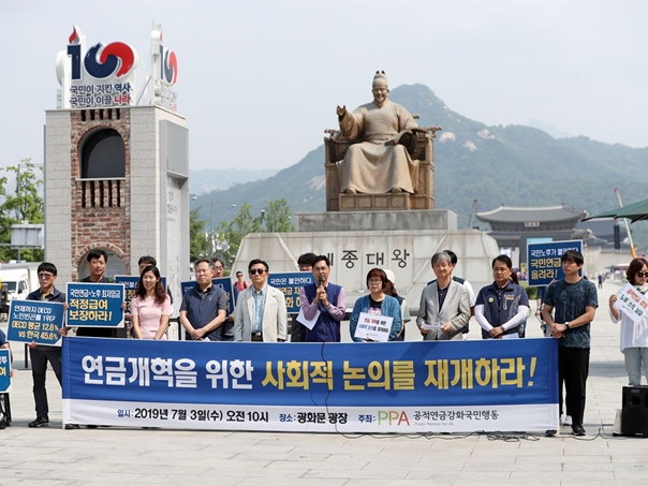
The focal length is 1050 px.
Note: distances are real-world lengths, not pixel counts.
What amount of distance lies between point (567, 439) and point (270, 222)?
204 feet

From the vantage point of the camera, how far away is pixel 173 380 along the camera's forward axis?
905 centimetres

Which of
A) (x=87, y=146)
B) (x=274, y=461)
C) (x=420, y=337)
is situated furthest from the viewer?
(x=87, y=146)

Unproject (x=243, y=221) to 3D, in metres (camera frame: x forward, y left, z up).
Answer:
(68.26, 5.26, 1.39)

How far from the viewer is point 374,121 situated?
19855 mm

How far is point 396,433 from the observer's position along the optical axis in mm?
8796

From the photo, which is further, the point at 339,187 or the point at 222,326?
the point at 339,187

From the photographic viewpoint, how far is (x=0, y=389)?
9.35 metres

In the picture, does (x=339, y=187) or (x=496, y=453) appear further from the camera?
(x=339, y=187)

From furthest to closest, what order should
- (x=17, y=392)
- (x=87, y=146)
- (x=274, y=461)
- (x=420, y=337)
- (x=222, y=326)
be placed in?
1. (x=87, y=146)
2. (x=420, y=337)
3. (x=17, y=392)
4. (x=222, y=326)
5. (x=274, y=461)

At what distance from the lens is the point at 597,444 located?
8.18m

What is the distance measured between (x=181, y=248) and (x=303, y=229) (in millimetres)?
11051

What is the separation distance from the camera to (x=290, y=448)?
8154mm

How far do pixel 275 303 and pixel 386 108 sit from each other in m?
11.0

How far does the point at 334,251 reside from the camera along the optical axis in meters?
19.6

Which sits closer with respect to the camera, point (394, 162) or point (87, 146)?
point (394, 162)

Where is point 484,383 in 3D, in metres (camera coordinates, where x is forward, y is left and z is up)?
(8.64, -1.31, -1.15)

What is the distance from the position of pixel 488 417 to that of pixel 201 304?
109 inches

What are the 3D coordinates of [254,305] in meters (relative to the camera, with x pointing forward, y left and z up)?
(9.39, 0.62, -0.56)

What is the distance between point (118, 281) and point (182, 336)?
10.6 feet

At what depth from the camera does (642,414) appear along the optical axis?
839 cm

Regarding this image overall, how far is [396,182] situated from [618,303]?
1081 cm

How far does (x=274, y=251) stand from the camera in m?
19.8
